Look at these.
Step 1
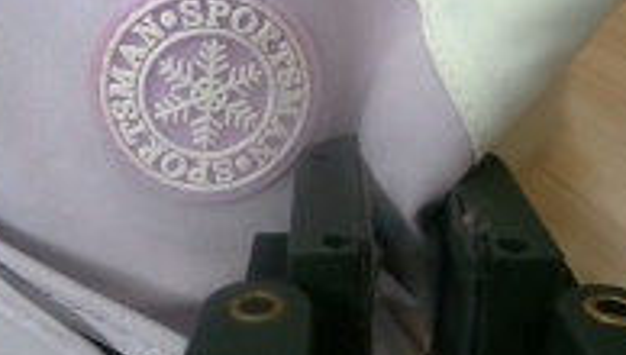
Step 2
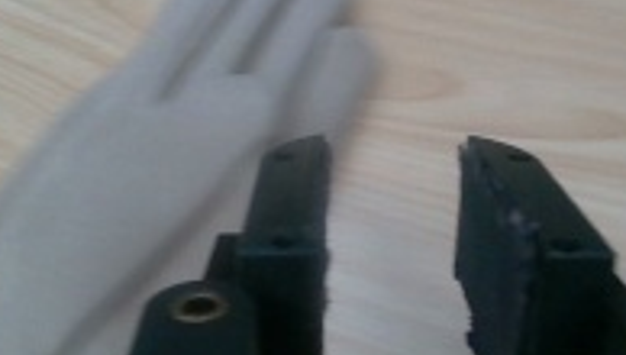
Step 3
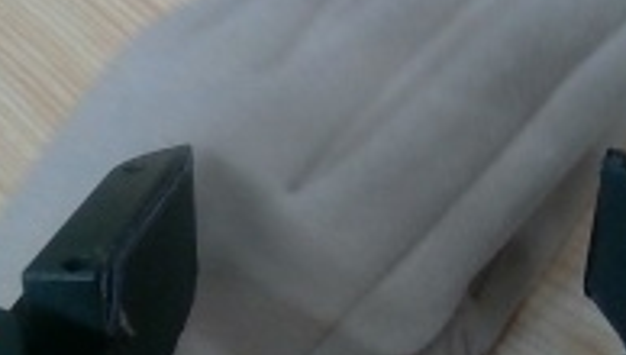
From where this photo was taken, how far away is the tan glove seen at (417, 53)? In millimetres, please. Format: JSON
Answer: {"answer_mm": 103}
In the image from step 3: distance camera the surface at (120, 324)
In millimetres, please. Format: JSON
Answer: {"answer_mm": 68}
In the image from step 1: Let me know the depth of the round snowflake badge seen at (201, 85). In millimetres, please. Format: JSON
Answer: {"answer_mm": 89}
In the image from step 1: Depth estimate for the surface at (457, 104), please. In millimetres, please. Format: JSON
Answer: {"answer_mm": 90}
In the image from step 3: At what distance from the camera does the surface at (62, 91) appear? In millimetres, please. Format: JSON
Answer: {"answer_mm": 178}
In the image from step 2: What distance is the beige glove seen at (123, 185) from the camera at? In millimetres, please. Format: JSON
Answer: {"answer_mm": 171}
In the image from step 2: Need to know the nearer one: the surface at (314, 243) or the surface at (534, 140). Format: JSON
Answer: {"answer": "surface at (314, 243)"}
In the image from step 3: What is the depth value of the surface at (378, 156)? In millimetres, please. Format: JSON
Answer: {"answer_mm": 97}
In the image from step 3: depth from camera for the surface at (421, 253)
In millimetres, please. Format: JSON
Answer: {"answer_mm": 96}
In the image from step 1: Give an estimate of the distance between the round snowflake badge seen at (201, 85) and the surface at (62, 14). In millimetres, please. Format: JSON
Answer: {"answer_mm": 19}
